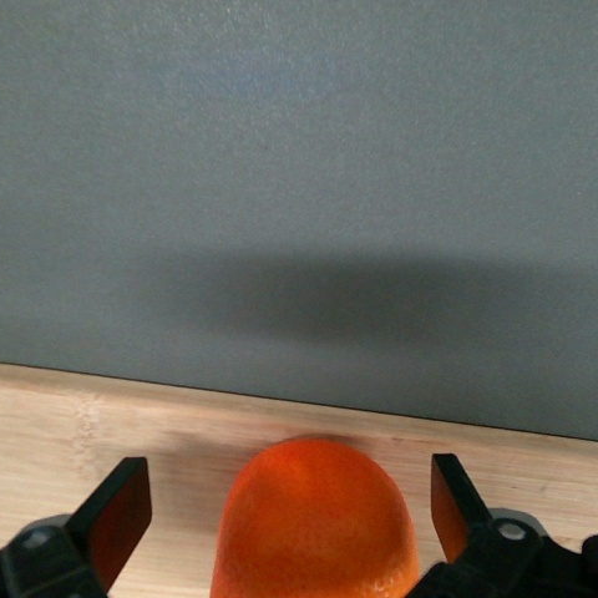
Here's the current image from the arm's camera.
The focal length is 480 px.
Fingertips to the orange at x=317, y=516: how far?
32 millimetres

